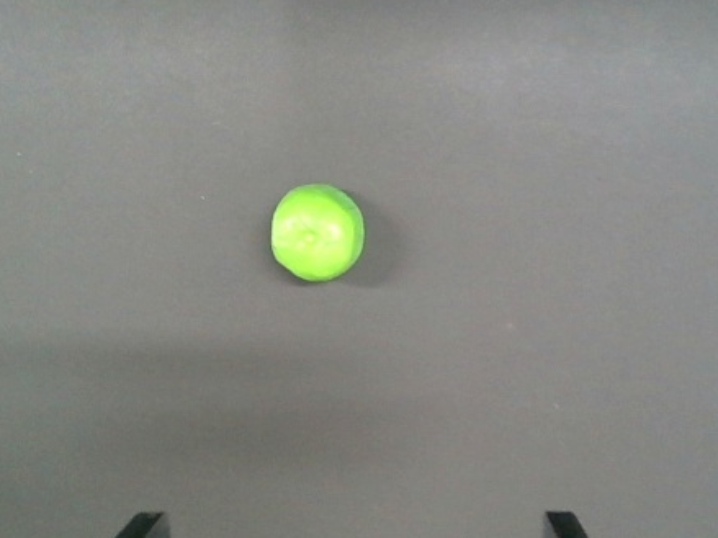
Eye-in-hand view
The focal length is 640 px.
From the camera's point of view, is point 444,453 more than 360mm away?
yes
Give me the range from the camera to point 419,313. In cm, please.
roughly 55.4cm
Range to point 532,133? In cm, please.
roughly 52.3cm
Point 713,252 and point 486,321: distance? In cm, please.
roughly 20.1cm
